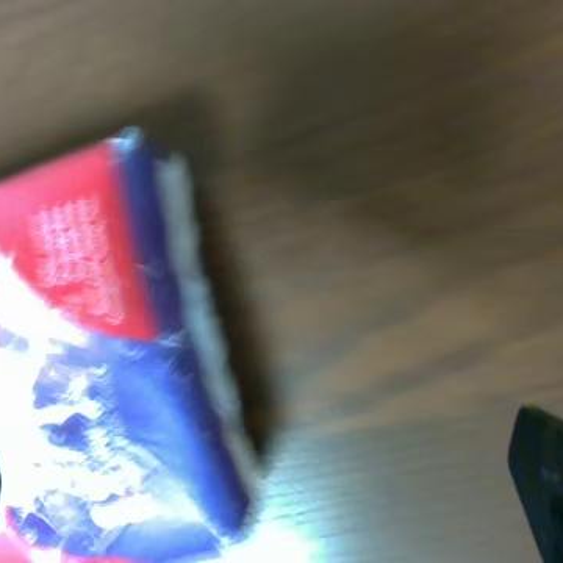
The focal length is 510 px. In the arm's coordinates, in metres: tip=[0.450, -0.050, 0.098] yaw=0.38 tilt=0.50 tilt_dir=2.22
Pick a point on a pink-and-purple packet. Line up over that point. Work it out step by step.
Pink-and-purple packet: pixel (22, 327)
Spot straight below the gripper: (279, 384)
Gap right in the picture ~ -0.072 m
Gap up in the picture ~ 0.023 m
Picture right, in the arm's axes = (cos(yaw), sin(yaw)) = (cos(0.38), sin(0.38)) = (0.929, 0.371)
Picture up, in the arm's axes = (-sin(yaw), cos(yaw)) = (-0.371, 0.929)
Move = gap right * picture right + gap up * picture up = -0.072 * (0.929, 0.371) + 0.023 * (-0.371, 0.929) = (-0.075, -0.005) m
Target = tip + move = (0.450, -0.050) + (-0.075, -0.005) = (0.375, -0.055) m
Distance to move = sqrt((-0.075)**2 + (-0.005)**2) = 0.075 m
Lined up before the move (within 0.02 m)? 0.075 >= 0.02, so no
